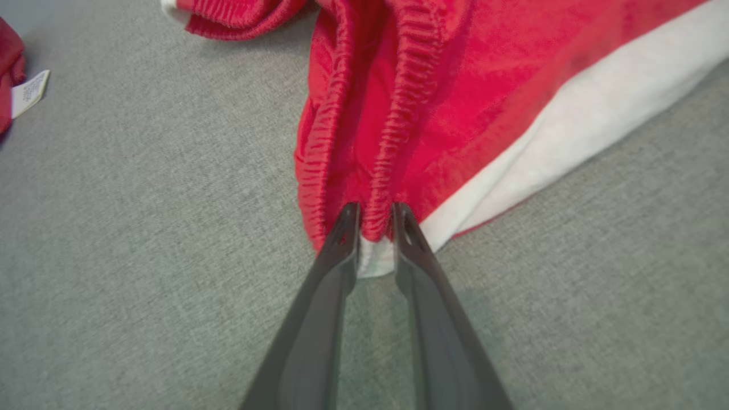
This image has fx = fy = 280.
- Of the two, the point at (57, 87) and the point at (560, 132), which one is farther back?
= point at (57, 87)
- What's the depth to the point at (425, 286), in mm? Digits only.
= 67
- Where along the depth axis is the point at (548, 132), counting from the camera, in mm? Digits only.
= 94
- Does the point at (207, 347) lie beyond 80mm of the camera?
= Yep.
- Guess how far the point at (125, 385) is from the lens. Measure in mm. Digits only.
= 103
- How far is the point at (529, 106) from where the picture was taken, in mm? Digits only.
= 96
